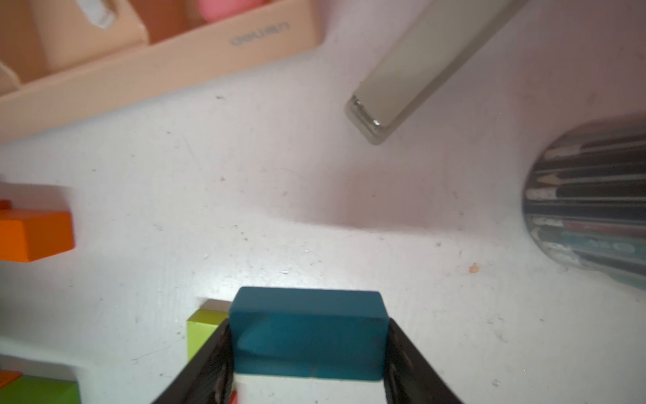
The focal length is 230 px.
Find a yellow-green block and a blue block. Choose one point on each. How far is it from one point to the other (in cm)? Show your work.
Yellow-green block: pixel (205, 320), depth ≈ 16.3 cm
Blue block: pixel (301, 333), depth ≈ 8.3 cm
Offset across the image ≈ 8.1 cm
Depth offset = 16.3 − 8.3 = 8.0 cm
Total distance = √(offset across the image² + depth offset²) = √(8.1² + 8.0²) = 11.4 cm
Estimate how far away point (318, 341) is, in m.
0.08
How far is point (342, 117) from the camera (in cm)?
14.5
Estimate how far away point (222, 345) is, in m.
0.08
